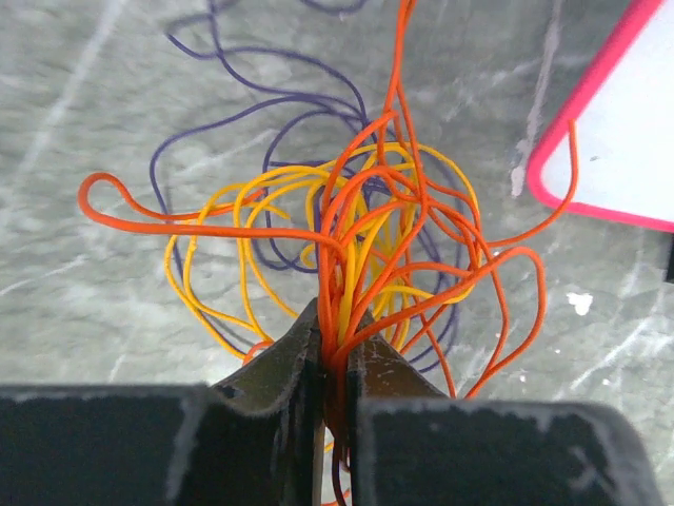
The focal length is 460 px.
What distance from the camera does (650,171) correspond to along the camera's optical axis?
0.543ft

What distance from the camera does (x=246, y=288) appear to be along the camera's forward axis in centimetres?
22.0

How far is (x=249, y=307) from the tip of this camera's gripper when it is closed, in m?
0.08

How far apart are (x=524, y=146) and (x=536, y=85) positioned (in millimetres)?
28

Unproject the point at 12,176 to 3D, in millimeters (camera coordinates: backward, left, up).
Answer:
(-212, 147, 35)

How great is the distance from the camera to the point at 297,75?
0.21 m

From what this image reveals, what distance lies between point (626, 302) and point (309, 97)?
187 mm

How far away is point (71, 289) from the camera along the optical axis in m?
0.22

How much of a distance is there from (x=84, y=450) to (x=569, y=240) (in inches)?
9.01

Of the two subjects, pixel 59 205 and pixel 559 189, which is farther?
pixel 59 205

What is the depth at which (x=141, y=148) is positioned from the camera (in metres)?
0.21

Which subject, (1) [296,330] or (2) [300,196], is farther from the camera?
(2) [300,196]

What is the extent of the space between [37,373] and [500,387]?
0.753 feet

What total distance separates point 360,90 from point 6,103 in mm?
157

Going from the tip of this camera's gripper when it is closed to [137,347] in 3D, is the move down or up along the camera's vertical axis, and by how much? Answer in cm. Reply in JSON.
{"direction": "down", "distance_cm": 2.7}

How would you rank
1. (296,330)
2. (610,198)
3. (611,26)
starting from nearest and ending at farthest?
(296,330)
(610,198)
(611,26)

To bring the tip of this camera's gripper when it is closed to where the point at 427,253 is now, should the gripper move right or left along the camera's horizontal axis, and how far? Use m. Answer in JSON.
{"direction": "right", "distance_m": 0.041}

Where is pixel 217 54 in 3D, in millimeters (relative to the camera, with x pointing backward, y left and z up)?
(-205, 53, 88)

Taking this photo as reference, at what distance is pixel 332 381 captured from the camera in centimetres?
10.6

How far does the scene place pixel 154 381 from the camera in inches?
8.92

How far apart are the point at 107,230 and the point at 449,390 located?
0.18 m

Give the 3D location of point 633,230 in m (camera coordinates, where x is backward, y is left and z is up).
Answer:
(-0.218, -0.148, 0.011)

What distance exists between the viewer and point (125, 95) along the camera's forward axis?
20.7 cm

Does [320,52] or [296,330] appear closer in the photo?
[296,330]

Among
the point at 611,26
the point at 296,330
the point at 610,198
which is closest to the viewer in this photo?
the point at 296,330

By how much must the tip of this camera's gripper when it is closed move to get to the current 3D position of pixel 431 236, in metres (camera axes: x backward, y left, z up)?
(-0.065, -0.043, 0.026)

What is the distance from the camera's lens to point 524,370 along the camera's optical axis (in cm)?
22.8
